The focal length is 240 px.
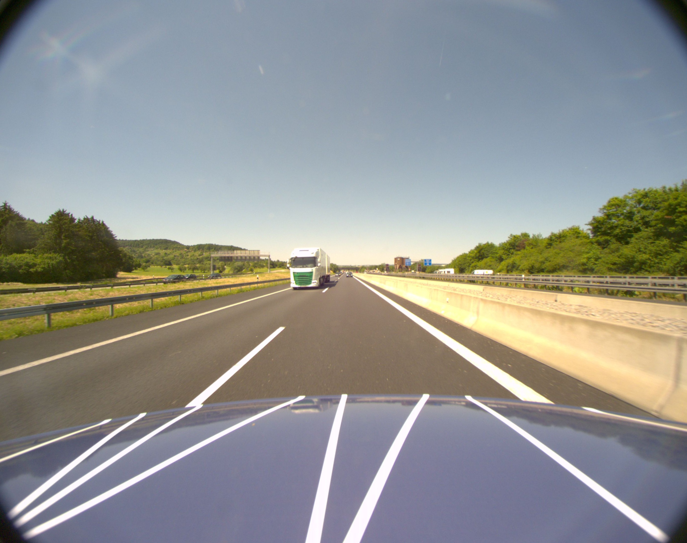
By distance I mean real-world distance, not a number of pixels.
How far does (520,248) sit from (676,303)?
60.9 meters

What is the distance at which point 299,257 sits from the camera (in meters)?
21.6

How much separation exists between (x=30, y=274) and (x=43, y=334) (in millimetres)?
68785

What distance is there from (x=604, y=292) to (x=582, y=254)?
32061 millimetres

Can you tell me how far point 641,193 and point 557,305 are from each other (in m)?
52.1

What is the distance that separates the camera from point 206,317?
961 cm

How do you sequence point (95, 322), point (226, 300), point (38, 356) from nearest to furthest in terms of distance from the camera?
point (38, 356) → point (95, 322) → point (226, 300)

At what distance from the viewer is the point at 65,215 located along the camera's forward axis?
58332 mm

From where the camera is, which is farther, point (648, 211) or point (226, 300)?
point (648, 211)

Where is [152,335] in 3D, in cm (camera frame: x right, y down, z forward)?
(-547, 174, 687)

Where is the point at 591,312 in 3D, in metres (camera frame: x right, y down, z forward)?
(5.77, 0.91, 5.65)

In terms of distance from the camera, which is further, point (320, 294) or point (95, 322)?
point (320, 294)

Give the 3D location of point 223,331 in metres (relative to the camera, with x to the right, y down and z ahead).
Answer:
(-3.59, 1.68, 7.14)

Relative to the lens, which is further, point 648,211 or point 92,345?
point 648,211

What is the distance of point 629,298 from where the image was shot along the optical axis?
52.5ft

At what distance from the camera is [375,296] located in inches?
596

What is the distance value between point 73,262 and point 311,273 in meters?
66.4

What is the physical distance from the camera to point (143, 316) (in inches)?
403

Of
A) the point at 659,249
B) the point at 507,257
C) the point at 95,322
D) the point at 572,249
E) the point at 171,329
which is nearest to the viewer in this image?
the point at 171,329

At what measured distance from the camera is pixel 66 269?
172 feet

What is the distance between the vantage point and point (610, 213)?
133 feet

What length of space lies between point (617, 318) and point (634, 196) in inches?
2131

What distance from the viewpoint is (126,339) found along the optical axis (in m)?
6.50
